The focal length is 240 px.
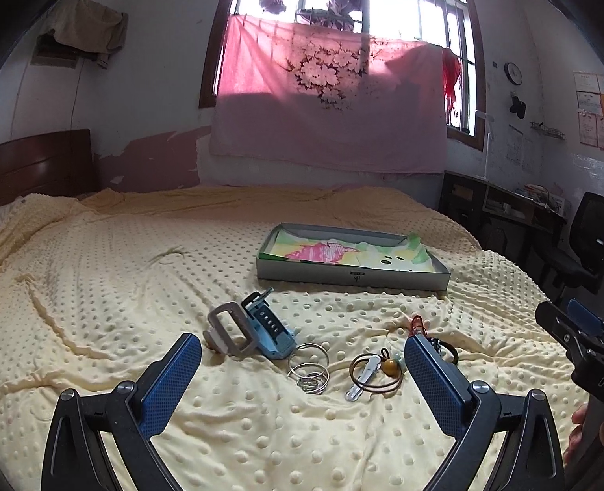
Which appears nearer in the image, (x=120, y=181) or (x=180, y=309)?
(x=180, y=309)

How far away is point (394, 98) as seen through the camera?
3.666 feet

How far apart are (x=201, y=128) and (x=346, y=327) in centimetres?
134.5

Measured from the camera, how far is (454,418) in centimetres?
5.2

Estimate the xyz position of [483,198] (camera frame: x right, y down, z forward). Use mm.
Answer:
(901, -256, 948)

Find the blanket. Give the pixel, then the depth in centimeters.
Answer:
(110, 292), 27.7 centimeters

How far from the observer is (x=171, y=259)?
0.43 m

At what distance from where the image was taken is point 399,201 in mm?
1009

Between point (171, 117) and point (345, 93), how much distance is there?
1.00 meters

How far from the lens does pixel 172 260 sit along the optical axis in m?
0.43

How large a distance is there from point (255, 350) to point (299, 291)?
0.414 ft

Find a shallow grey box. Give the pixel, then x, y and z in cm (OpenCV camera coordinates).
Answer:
(352,277), at (8.2, 5.0, 38.2)

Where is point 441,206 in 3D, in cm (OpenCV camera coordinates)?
(85.1, -25.4, 129.9)

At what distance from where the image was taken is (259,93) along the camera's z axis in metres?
1.12

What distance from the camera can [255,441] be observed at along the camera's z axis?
0.453 ft

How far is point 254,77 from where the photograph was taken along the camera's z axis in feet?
3.58

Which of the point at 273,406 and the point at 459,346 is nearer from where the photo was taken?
the point at 273,406

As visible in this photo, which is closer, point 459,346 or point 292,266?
point 459,346

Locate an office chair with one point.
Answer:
[587,244]

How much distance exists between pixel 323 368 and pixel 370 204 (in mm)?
871
